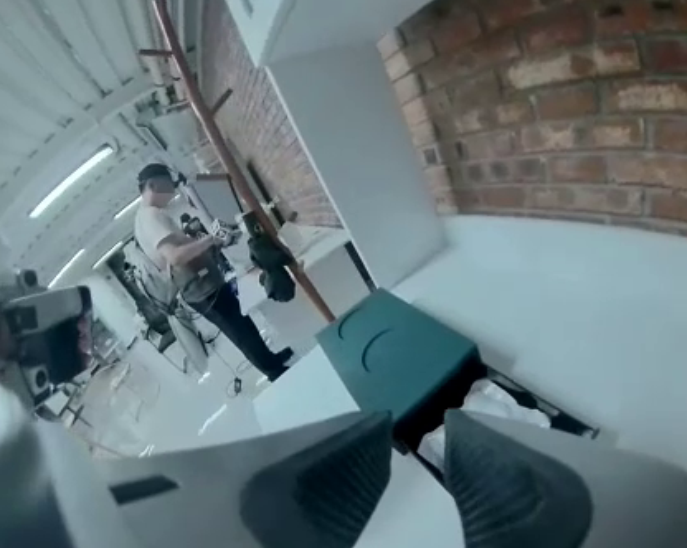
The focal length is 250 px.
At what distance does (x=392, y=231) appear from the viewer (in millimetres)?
544

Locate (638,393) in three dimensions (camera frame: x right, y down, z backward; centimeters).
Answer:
(30.8, 13.3, -13.0)

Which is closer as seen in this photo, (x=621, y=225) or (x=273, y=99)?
(x=621, y=225)

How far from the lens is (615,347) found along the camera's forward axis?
183mm

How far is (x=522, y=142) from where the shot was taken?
36.2cm

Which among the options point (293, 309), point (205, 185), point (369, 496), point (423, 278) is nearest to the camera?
point (369, 496)

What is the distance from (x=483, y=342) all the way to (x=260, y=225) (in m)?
0.623

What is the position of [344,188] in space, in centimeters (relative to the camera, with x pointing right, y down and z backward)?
(-0.3, -16.4, -47.9)

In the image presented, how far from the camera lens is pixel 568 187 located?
0.325 m

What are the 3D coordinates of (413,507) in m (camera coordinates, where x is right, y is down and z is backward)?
(0.058, 0.250, -0.197)

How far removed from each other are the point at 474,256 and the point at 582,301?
0.266m

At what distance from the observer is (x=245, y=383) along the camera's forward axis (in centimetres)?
192.8

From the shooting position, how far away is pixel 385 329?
0.359 metres

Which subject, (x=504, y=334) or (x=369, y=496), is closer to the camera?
(x=369, y=496)

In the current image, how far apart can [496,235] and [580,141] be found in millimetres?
247

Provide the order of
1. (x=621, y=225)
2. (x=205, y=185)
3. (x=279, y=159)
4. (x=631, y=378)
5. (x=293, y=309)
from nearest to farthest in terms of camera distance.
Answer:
(x=631, y=378) < (x=621, y=225) < (x=293, y=309) < (x=279, y=159) < (x=205, y=185)

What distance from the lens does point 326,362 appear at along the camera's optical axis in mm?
479

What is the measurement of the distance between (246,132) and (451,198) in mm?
1888

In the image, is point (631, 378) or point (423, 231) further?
point (423, 231)

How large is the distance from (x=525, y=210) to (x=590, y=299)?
25.9 centimetres

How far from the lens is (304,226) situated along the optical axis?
1.900 metres

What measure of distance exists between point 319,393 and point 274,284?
39.8cm

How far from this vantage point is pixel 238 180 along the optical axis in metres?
0.652
